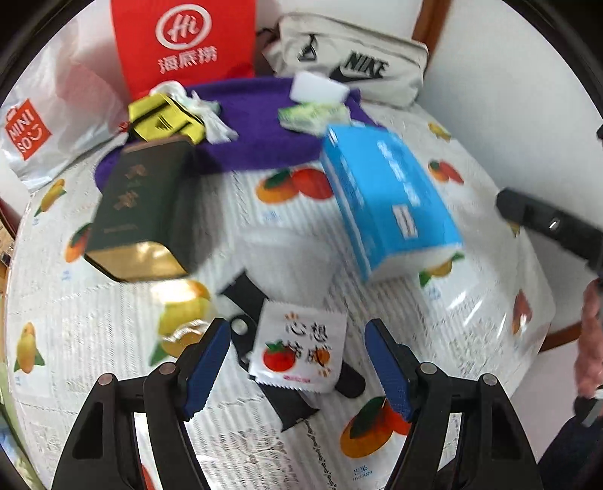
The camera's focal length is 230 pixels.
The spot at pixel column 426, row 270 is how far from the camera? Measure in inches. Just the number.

8

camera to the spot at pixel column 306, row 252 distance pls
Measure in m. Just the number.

0.20

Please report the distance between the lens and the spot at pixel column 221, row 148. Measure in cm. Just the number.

20

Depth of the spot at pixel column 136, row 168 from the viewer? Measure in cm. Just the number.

15

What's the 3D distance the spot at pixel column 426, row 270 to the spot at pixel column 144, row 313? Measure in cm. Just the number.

26

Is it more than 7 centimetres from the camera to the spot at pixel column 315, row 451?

yes

